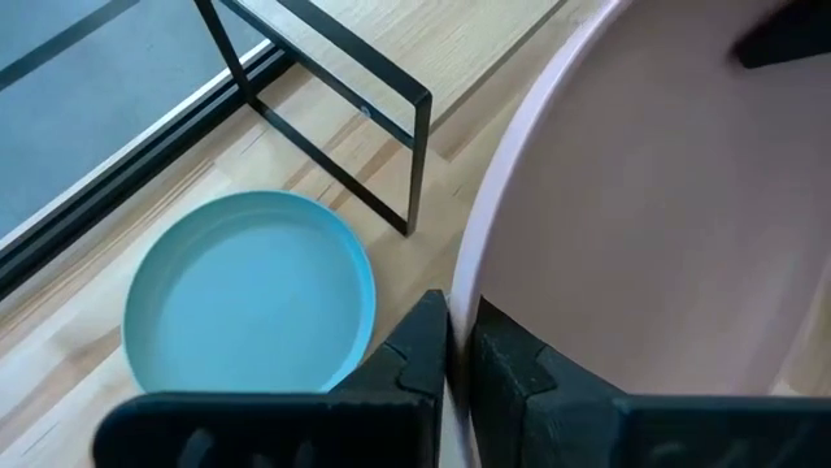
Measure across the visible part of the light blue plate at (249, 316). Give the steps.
True size ≈ 18.5 cm
Edges: (130, 291), (374, 291)
Apparent size = 374 - 130 = 244 px
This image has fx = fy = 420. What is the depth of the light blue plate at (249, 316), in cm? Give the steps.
Distance from the camera = focal length × true size / apparent size = 420 × 18.5 / 244 = 31.8 cm
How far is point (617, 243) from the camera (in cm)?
14.2
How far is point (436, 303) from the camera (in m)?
0.095
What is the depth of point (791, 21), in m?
0.128
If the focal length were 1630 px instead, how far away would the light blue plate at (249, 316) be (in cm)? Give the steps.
Distance from the camera = focal length × true size / apparent size = 1630 × 18.5 / 244 = 123.6 cm
